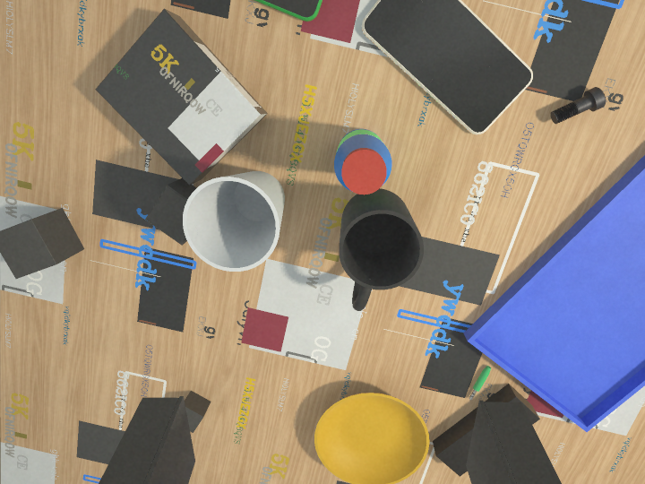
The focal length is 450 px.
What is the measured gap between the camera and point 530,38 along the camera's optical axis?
37.5 cm

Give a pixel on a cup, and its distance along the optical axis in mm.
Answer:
(235, 220), 416 mm

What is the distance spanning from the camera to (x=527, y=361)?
463 millimetres

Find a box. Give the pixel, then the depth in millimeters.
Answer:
(180, 98), 373 millimeters

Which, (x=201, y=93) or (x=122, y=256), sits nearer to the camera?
(x=201, y=93)

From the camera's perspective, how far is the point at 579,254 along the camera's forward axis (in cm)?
42.5

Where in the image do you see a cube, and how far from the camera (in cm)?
(171,210), 39.9 cm

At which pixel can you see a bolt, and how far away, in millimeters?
[580,105], 374 millimeters

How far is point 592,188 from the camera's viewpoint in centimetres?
40.9

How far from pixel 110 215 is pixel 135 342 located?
14.4 cm

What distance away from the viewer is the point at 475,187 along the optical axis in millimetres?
415

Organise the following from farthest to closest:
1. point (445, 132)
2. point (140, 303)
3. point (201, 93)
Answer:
point (140, 303) > point (445, 132) > point (201, 93)

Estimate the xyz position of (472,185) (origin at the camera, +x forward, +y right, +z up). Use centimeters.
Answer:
(41.5, 14.0, 5.3)

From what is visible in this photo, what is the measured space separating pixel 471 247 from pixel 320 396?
0.231 m

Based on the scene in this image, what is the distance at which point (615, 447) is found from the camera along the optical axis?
0.491 metres

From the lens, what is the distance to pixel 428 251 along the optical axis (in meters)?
0.437

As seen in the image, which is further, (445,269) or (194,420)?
(194,420)

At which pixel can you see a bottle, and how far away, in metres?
[362, 161], 0.295 metres

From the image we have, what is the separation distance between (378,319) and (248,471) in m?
0.253

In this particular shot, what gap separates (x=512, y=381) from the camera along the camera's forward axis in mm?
474

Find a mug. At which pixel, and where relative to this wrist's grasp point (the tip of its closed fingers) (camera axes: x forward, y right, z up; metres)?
(378,244), offset (0.321, 0.053, 0.046)

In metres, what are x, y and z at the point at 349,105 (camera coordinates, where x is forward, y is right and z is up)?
(0.400, 0.025, 0.123)

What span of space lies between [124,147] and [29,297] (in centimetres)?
20.5
